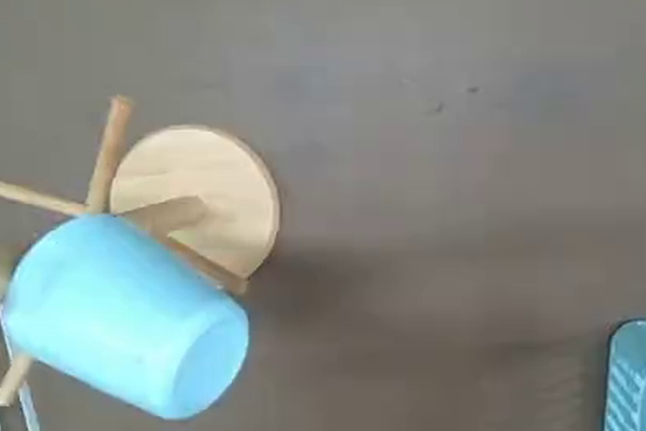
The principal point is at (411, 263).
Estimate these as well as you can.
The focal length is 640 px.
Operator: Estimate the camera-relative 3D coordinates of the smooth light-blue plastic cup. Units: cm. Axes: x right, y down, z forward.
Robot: [-13.0, 1.8, 26.8]
